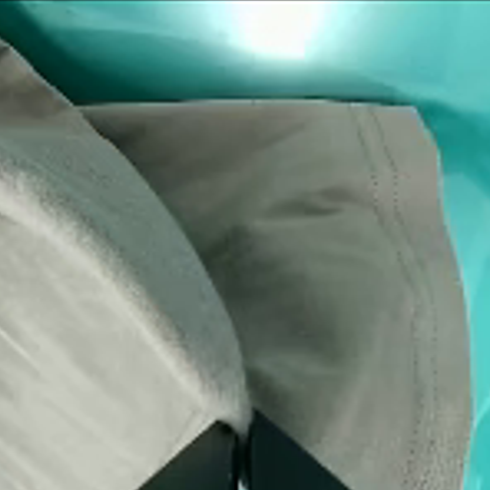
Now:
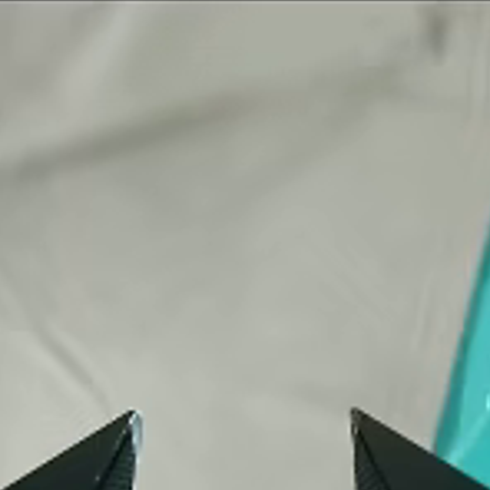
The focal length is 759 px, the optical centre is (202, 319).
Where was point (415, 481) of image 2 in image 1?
on the gripper
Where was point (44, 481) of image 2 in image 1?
on the gripper
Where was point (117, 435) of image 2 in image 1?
on the gripper
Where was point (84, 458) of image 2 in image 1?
on the gripper
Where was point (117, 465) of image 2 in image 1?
on the gripper
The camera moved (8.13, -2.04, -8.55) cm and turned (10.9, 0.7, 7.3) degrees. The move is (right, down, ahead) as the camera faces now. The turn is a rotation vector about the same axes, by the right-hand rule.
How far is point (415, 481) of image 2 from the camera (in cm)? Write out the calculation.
Same point in image 1: it moves with the camera, so can't triangulate
Depth by eye ≈ 12.6 cm
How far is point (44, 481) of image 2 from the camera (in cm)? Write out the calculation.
Same point in image 1: it moves with the camera, so can't triangulate
Depth by eye ≈ 12.8 cm
